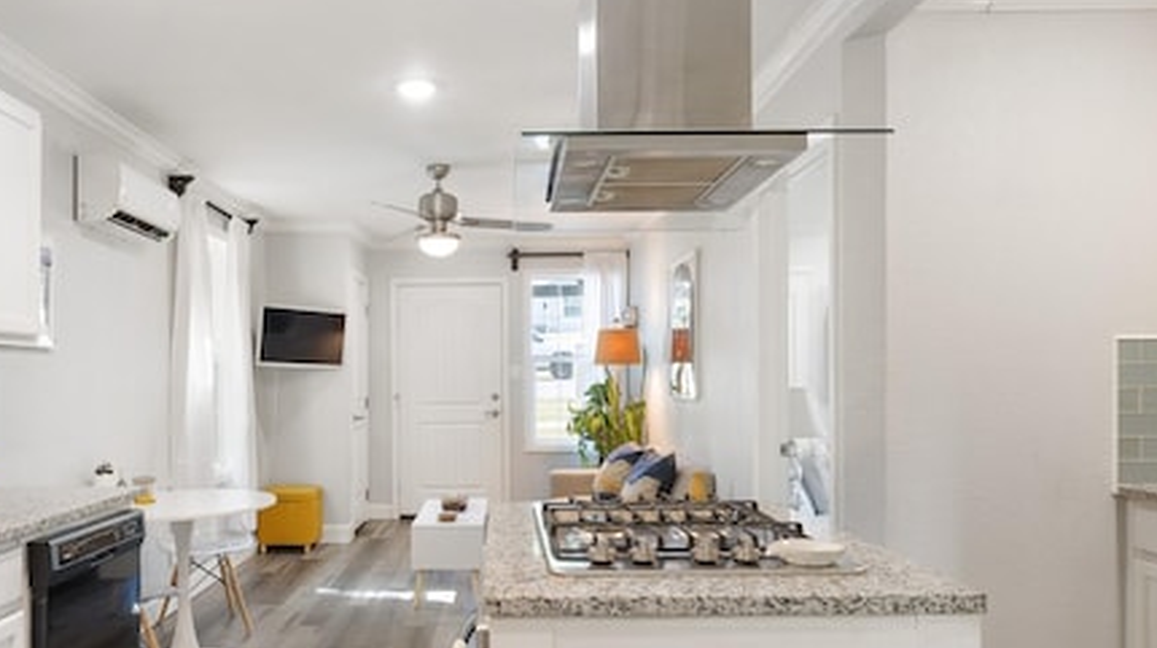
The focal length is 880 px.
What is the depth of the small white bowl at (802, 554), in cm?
172.2
